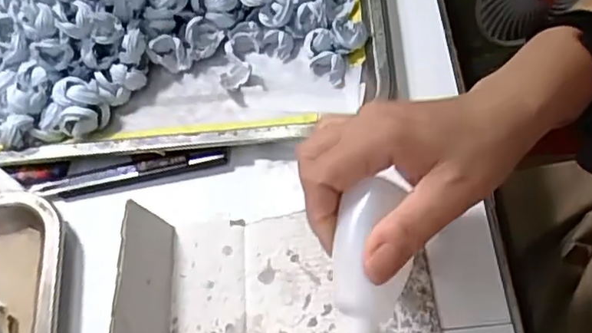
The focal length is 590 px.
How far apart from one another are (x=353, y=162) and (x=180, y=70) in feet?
0.73

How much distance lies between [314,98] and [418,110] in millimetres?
146

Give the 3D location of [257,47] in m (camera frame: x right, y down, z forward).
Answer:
(-0.029, -0.091, 0.451)

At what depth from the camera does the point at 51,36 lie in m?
0.43

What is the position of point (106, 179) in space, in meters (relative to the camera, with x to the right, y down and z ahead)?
(-0.127, 0.008, 0.417)

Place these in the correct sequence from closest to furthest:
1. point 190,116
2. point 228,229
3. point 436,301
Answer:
point 436,301
point 228,229
point 190,116

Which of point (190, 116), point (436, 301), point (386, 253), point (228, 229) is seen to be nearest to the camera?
point (386, 253)

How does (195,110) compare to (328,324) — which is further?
(195,110)

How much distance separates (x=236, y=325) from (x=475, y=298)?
139mm

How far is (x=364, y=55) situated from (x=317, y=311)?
0.19m

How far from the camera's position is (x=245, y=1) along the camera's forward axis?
1.464 feet

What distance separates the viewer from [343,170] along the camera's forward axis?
0.28 meters

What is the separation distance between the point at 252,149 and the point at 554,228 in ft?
0.79

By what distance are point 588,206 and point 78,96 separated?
0.39 meters

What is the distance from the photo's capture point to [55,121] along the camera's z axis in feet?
1.42

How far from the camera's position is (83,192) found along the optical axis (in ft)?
1.37

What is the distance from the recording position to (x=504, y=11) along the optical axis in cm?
62.7

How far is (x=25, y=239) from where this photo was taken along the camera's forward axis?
1.315ft

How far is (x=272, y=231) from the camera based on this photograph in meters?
0.38

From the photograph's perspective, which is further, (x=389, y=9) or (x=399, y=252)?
(x=389, y=9)

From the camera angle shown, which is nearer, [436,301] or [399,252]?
[399,252]

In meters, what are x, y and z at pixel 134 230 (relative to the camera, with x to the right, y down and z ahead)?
(-0.092, 0.037, 0.355)

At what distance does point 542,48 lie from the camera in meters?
0.33
